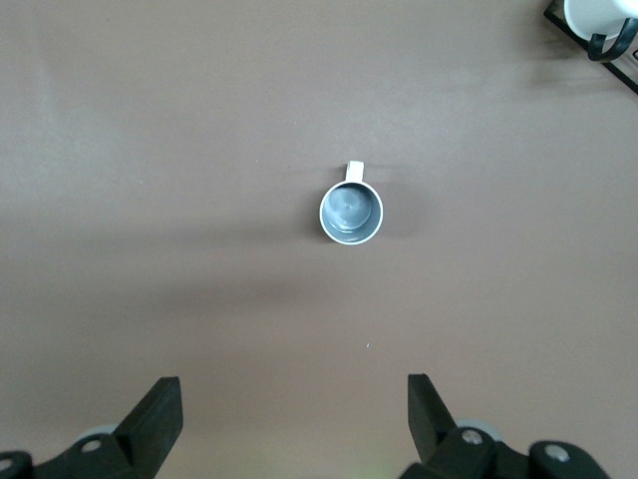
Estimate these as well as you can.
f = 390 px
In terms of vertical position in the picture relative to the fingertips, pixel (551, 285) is further up.
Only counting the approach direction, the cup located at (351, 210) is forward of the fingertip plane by 43cm.
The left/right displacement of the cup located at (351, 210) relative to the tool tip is 6cm to the right.
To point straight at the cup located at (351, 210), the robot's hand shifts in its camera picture up.
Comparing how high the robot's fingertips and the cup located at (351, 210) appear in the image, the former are lower.
